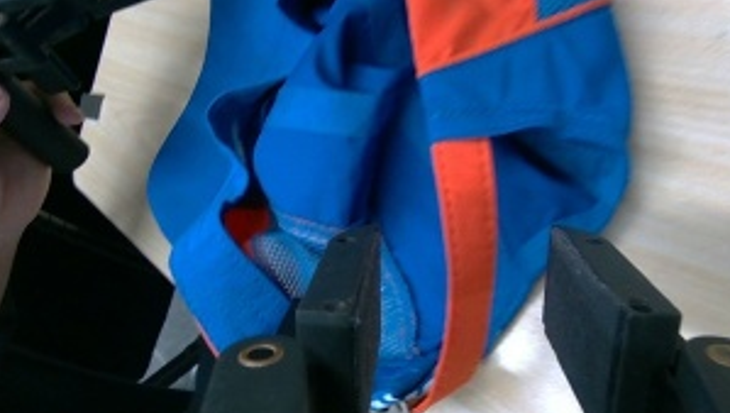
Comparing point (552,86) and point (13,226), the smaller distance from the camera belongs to point (552,86).
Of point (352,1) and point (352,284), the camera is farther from point (352,1).
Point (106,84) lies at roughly 44 centimeters from the camera.
